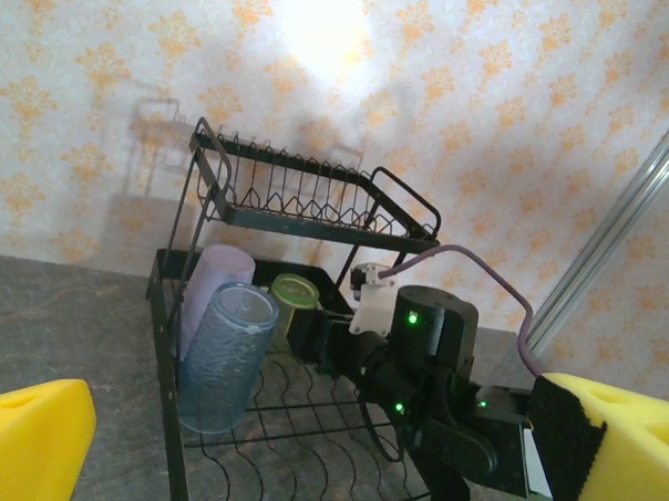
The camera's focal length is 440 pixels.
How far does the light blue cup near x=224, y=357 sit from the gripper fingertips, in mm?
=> 316 mm
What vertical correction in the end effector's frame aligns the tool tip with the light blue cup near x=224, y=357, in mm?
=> 196 mm down
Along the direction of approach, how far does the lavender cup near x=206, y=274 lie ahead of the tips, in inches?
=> 13.3 in
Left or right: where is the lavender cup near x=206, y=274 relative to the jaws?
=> Left
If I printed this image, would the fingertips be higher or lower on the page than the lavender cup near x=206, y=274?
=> Lower
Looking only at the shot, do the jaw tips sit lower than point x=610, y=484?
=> No
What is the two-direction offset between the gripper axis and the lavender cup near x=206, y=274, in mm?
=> 118 mm left and 171 mm down
